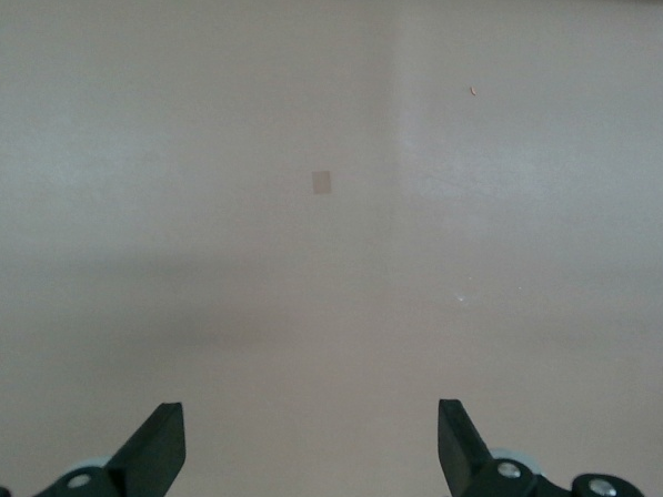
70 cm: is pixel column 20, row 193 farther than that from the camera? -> No
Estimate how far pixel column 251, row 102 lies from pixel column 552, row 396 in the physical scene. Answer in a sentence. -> Pixel column 251, row 102 lies at a distance from pixel column 552, row 396 of about 57.6 cm.
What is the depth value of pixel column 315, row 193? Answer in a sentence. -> By my estimate, pixel column 315, row 193 is 56.7 cm from the camera.
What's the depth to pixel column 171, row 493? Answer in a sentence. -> The z-distance from the camera to pixel column 171, row 493 is 61.0 cm.
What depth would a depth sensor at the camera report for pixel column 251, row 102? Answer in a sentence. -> Along the camera's viewing axis, pixel column 251, row 102 is 55.4 cm out.
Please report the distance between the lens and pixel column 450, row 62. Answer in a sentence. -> The depth of pixel column 450, row 62 is 54.9 cm.
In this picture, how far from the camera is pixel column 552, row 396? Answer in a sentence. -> The distance from the camera to pixel column 552, row 396 is 59.8 cm.
